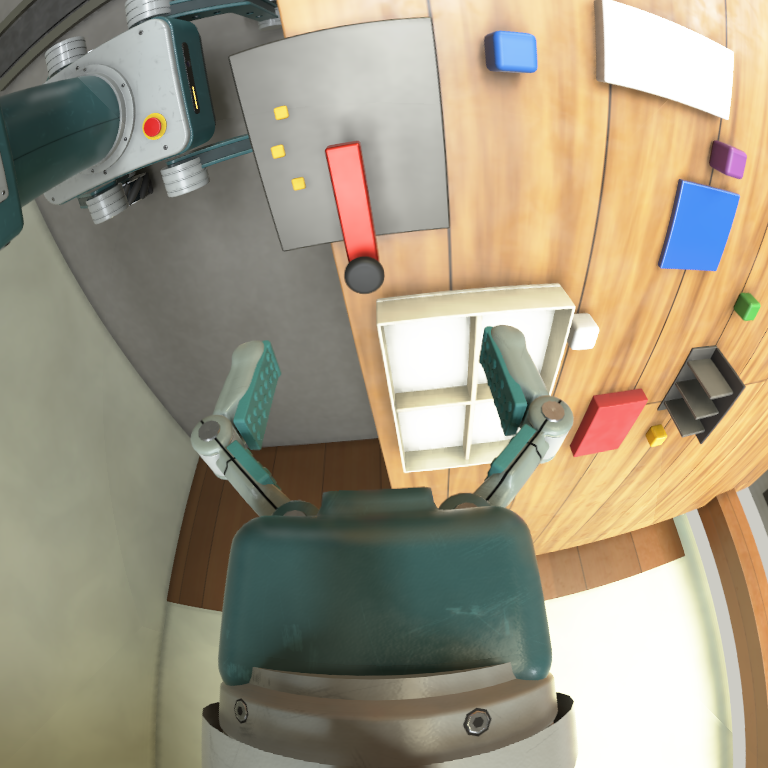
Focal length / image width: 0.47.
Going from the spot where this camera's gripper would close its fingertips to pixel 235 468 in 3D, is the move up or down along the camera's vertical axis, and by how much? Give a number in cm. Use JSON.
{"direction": "down", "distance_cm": 3.3}

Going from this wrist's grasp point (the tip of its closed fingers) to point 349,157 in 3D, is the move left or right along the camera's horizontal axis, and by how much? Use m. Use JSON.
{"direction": "left", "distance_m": 0.019}

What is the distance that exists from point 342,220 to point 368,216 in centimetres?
1.7

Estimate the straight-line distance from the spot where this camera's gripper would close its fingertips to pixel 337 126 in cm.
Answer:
19.0

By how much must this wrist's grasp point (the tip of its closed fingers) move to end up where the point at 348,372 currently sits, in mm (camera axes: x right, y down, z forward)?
(-143, -35, 1341)

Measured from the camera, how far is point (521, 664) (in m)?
0.04

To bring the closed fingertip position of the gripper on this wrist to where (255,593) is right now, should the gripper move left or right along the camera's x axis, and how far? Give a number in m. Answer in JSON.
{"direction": "left", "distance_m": 0.019}

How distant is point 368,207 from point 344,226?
0.069 ft

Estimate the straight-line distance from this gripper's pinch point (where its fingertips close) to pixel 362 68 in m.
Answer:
0.20

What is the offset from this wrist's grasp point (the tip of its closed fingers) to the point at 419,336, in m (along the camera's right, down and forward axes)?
(0.037, -0.035, 0.234)

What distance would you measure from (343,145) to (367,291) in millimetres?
102

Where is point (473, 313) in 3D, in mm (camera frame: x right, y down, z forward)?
(76, -60, 293)

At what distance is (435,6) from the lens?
0.14m

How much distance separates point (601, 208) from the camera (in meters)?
0.25

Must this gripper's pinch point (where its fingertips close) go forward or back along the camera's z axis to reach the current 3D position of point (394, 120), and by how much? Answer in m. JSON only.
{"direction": "forward", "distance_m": 0.083}

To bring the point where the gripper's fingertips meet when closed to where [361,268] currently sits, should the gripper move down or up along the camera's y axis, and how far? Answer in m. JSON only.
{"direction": "up", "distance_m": 0.065}

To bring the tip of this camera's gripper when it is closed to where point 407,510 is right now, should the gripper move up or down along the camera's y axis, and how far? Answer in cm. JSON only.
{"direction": "down", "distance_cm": 3.5}

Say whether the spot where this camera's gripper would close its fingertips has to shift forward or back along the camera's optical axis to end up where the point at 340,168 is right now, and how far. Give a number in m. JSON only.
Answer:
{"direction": "forward", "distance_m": 0.074}

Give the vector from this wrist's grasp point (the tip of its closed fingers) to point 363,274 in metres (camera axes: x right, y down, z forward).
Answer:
(-0.012, -0.062, 0.115)

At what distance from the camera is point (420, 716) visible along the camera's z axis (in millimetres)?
29
